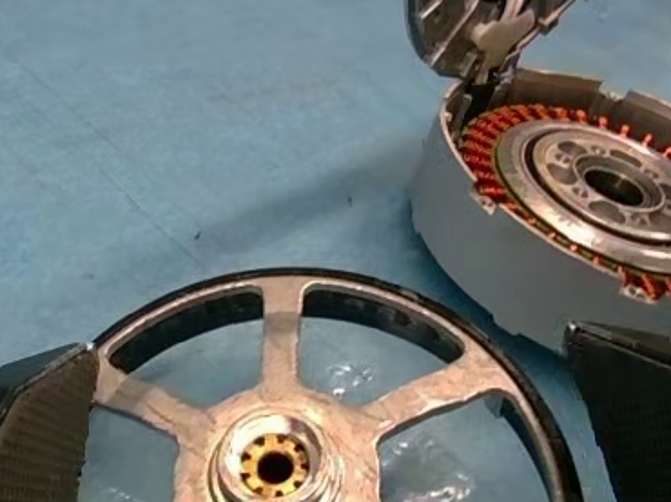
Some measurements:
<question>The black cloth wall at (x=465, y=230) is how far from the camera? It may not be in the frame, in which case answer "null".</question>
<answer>null</answer>
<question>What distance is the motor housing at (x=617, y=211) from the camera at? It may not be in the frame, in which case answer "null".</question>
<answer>16.3 cm</answer>
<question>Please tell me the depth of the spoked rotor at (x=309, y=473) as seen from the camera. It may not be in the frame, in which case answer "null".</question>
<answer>10.0 cm</answer>
